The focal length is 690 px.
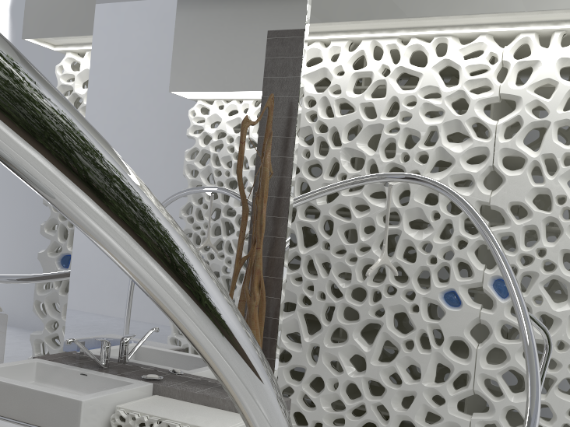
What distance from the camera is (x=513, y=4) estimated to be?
13.7 feet

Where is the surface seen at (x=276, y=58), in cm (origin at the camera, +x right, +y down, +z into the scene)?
(-3, -62, 278)

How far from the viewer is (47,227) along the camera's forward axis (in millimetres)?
6440

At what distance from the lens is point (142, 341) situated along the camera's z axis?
9.84 ft

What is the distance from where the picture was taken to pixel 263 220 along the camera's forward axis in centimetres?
275

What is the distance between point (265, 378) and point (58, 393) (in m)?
1.97

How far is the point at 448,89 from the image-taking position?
4748 millimetres

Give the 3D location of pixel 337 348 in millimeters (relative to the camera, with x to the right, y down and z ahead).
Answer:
(383, 985, 4987)

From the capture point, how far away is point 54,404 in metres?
2.52

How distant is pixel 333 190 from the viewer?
14.2 feet

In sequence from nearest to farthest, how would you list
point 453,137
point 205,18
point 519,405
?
point 205,18 → point 519,405 → point 453,137

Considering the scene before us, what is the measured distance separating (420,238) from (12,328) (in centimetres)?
684

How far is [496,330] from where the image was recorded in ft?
14.7

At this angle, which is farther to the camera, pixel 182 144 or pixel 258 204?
pixel 182 144

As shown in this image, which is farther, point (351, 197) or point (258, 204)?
point (351, 197)

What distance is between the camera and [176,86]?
9.84ft

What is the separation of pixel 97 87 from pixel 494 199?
8.69ft

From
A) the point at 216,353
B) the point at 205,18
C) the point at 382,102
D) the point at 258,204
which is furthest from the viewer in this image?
the point at 382,102

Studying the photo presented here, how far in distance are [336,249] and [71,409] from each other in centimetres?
286

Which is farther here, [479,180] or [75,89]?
[75,89]

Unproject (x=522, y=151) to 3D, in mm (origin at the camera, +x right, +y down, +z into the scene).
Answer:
(1555, -409, 4461)

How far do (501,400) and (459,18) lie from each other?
8.30 ft

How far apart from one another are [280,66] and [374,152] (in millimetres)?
2325
